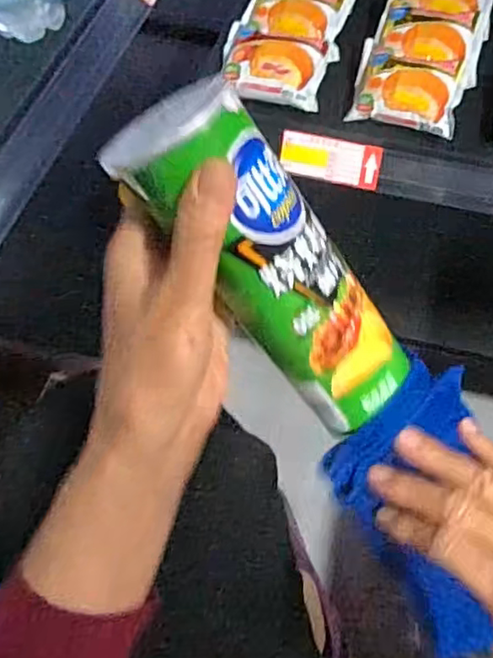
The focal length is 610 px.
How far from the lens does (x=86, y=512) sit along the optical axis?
0.303 m

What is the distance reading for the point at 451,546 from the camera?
0.336 meters

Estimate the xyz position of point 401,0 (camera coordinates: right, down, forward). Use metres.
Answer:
(0.153, -0.328, 0.548)

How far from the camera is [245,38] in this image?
0.561 metres

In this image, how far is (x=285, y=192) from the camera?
29.9cm

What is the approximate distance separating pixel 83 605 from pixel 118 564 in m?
0.020

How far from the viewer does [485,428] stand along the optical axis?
0.805m

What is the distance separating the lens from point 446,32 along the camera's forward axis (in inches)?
19.97

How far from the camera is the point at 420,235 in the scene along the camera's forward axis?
0.798m

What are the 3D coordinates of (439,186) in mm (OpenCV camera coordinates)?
(244, -180, 722)

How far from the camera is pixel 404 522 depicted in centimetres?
36.4

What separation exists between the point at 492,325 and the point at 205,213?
25.12 inches

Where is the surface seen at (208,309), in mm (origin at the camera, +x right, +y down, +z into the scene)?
(-14, -11, 290)

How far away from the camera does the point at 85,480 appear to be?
11.97 inches

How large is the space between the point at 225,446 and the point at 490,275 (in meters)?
0.513
